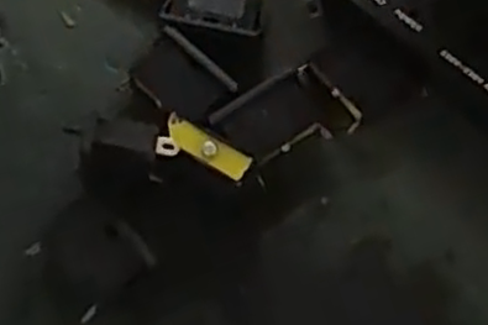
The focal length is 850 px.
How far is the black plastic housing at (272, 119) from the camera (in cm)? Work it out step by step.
Endpoints: (226, 142), (336, 88)
Real size: about 4.2 cm
Size in pixels = sqrt((336 - 226)^2 + (142 - 88)^2) = 123 px
Distance from the camera = focal length * real size / size in pixels = 850 * 4.2 / 123 = 29.0 cm
